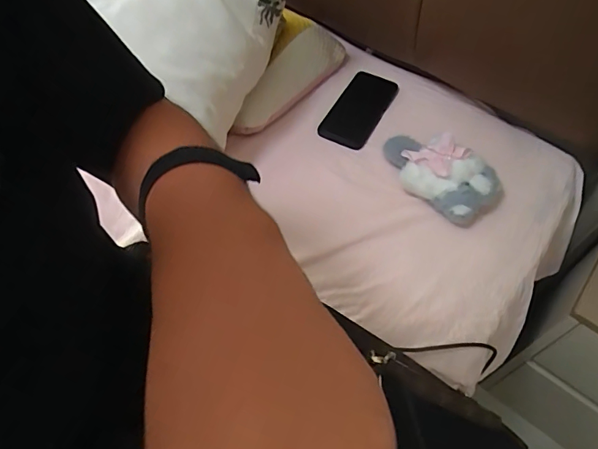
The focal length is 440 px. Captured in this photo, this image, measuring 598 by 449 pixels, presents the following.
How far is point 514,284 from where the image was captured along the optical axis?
1.852ft

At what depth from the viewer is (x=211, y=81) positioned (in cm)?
57.8

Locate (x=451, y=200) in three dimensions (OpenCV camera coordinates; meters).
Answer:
(0.210, -0.033, 0.591)

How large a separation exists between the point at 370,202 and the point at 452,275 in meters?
0.15

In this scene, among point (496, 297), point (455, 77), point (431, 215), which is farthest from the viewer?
point (455, 77)

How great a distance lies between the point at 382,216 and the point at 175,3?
1.250ft

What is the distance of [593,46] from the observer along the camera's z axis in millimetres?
531

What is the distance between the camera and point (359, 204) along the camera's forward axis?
636 mm

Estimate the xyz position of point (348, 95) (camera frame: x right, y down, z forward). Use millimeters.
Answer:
(87, -222, 752)

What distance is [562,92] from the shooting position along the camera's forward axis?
2.056 ft

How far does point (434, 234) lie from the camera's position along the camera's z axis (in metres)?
0.59

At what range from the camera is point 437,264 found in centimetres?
56.8

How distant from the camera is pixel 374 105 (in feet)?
2.42

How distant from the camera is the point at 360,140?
696 mm

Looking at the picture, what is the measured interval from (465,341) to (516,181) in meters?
0.26

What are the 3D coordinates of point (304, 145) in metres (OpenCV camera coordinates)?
(0.010, -0.125, 0.700)

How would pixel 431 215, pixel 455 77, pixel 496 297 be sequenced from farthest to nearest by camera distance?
pixel 455 77 → pixel 431 215 → pixel 496 297

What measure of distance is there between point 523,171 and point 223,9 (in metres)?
0.48

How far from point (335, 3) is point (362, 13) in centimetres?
5.4

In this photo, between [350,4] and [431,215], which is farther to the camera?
[350,4]

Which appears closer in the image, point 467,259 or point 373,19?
point 467,259

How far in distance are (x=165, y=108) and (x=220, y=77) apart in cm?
26.8

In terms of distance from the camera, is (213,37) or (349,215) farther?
(349,215)
